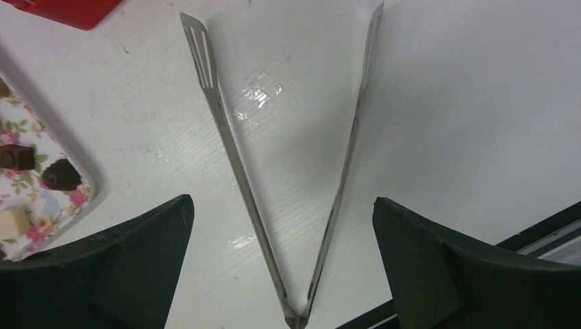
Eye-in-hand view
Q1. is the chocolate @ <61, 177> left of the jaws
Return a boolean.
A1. true

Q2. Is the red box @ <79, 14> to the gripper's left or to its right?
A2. From what I can see, left.

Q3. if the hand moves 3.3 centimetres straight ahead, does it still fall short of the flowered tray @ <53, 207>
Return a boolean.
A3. true

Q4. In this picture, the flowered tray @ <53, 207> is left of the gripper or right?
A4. For the flowered tray @ <53, 207>, it's left.

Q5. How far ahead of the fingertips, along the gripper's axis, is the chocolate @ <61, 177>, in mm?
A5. 75 millimetres or so.

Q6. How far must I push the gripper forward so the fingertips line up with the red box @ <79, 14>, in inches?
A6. Around 5.9 inches forward.

